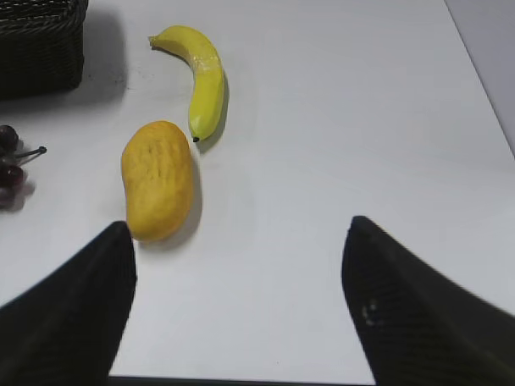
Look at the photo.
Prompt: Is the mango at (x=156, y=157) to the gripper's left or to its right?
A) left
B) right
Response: A)

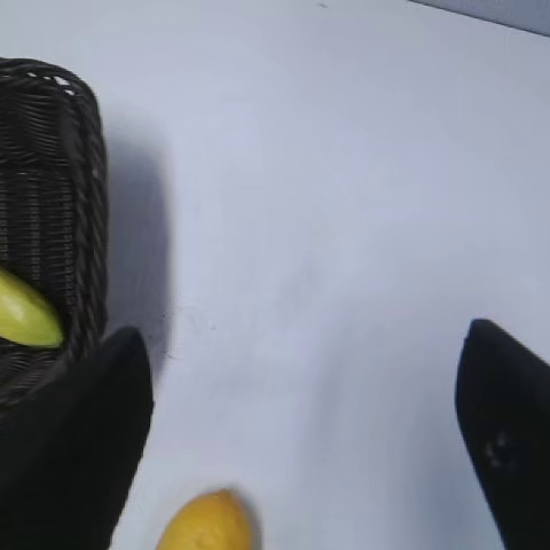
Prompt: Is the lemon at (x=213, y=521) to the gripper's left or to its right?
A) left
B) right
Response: A)

